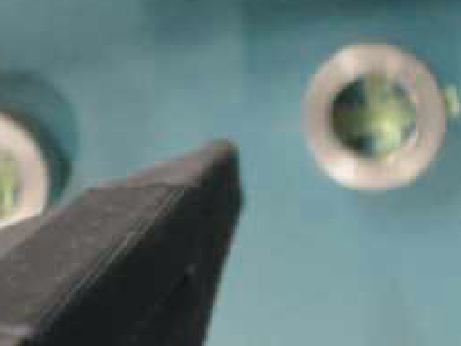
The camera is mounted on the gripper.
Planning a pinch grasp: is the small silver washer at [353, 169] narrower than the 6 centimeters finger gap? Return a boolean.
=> true
